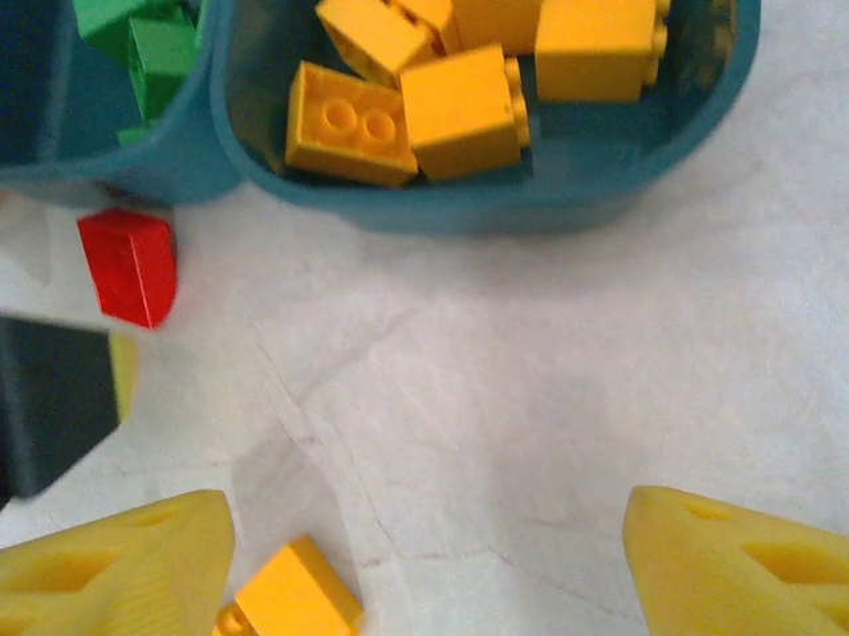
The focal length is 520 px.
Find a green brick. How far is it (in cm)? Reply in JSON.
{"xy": [163, 53], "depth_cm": 23.3}
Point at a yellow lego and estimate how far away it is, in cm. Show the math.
Position in the image: (346, 131)
Edge pixels: (343, 177), (365, 82)
Span in the image = sqrt((365 - 343)^2 + (177 - 82)^2) = 98 px
Actual span ≈ 3.6 cm
Depth = focal length * actual span / span in the image = 520 * 3.6 / 98 = 19.1 cm
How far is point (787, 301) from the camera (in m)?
0.179
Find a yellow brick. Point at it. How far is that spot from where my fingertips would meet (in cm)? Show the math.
Where the fingertips would meet: pixel (426, 516), depth ≈ 9.3 cm
Yellow brick: pixel (464, 102), depth ≈ 18.3 cm
Forward = object depth - fingertip depth = 18.3 - 9.3 = 9.0 cm
Right of the fingertips ≈ 1.5 cm
Down from the fingertips ≈ -11.2 cm
Straight-line distance = sqrt(forward^2 + right^2 + down^2) = sqrt(9.0^2 + 1.5^2 + (-11.2)^2) = 14.4 cm
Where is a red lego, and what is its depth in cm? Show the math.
Position in the image: (128, 245)
Edge pixels: (119, 210), (152, 326)
Span in the image = sqrt((152 - 119)^2 + (326 - 210)^2) = 121 px
Actual span ≈ 5.5 cm
Depth = focal length * actual span / span in the image = 520 * 5.5 / 121 = 23.6 cm
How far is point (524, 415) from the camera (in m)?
0.196
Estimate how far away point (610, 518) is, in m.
0.182
